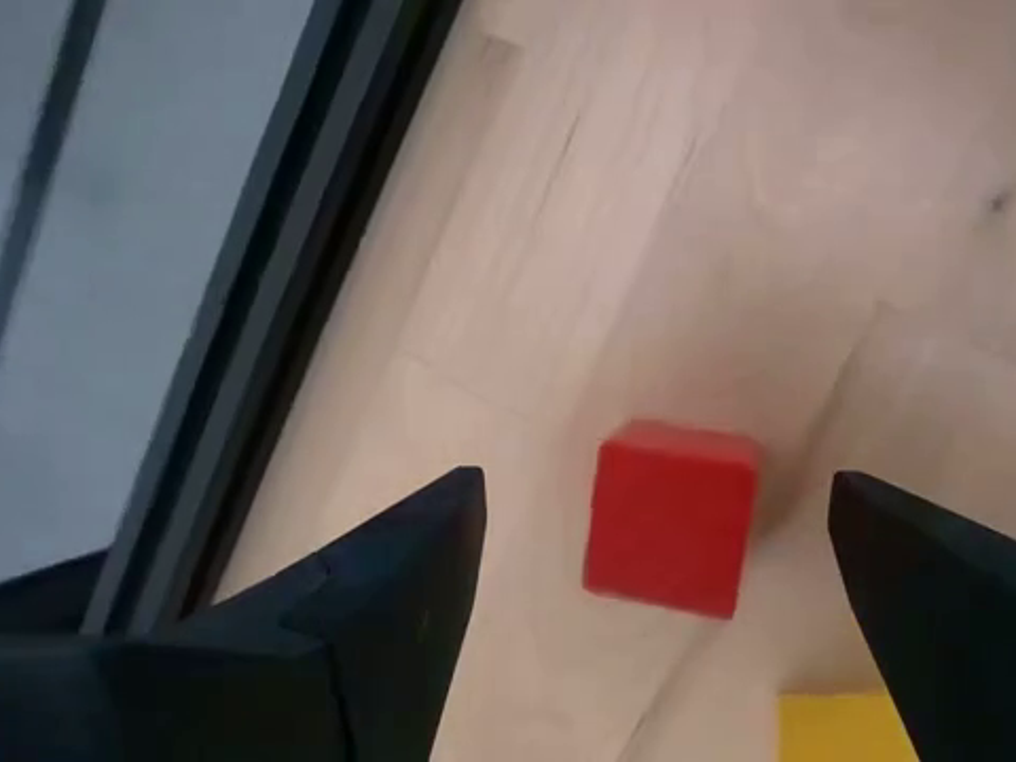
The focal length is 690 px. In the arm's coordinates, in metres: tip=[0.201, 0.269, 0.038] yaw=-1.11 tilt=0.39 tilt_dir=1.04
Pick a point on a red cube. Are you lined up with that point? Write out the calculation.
Red cube: at (672, 519)
Going straight down, the gripper lands at: (674, 496)
Error right in the picture ≈ 0.000 m
Error up in the picture ≈ -0.004 m
Picture right, in the arm's axes = (cos(yaw), sin(yaw)) = (cos(-1.11), sin(-1.11)) = (0.445, -0.896)
Picture up, in the arm's axes = (-sin(yaw), cos(yaw)) = (0.896, 0.445)
Move = error right × picture right + error up × picture up = 0.000 × (0.445, -0.896) + (-0.004) × (0.896, 0.445) = (-0.004, -0.002) m
Goal = tip + move = (0.201, 0.269) + (-0.004, -0.002) = (0.197, 0.267) m
Distance to move = √((-0.004)² + (-0.002)²) = 0.004 m
Lined up (within 0.02 m)? 0.004 < 0.02, so yes
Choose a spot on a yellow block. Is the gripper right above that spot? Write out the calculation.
Yellow block: at (845, 727)
Going straight down, the gripper lands at: (674, 496)
Error right in the picture ≈ 0.032 m
Error up in the picture ≈ -0.052 m
Picture right, in the arm's axes = (cos(yaw), sin(yaw)) = (cos(-1.11), sin(-1.11)) = (0.445, -0.896)
Picture up, in the arm's axes = (-sin(yaw), cos(yaw)) = (0.896, 0.445)
Move = error right × picture right + error up × picture up = 0.032 × (0.445, -0.896) + (-0.052) × (0.896, 0.445) = (-0.032, -0.052) m
Goal = tip + move = (0.201, 0.269) + (-0.032, -0.052) = (0.169, 0.217) m
Distance to move = √((-0.032)² + (-0.052)²) = 0.061 m
Lined up (within 0.02 m)? 0.061 ≥ 0.02, so no
